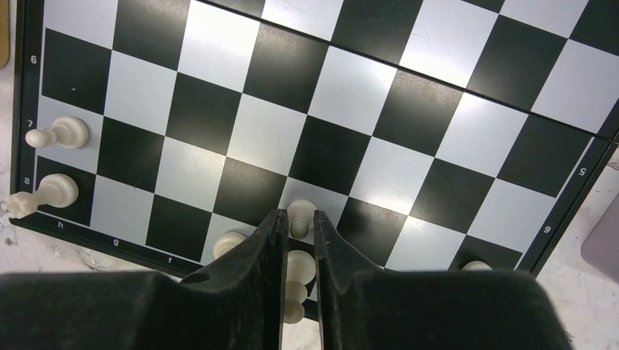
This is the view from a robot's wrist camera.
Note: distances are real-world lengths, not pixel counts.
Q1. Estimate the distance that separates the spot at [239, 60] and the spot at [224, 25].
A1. Between the spot at [239, 60] and the spot at [224, 25], the distance is 16 millimetres.

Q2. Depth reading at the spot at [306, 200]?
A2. The spot at [306, 200] appears at a camera distance of 158 millimetres.

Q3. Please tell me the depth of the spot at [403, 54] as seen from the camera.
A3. The spot at [403, 54] is at a depth of 137 millimetres.

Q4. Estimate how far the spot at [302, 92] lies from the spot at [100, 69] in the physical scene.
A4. Measured point to point, the spot at [100, 69] and the spot at [302, 92] are 96 millimetres apart.

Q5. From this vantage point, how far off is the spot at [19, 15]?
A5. In this image, the depth of the spot at [19, 15] is roughly 143 millimetres.

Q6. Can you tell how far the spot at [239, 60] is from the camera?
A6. The distance between the lens and the spot at [239, 60] is 142 millimetres.

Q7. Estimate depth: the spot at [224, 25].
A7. The distance from the camera to the spot at [224, 25] comes out to 138 millimetres.

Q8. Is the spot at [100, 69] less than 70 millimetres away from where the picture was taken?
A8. Nope.

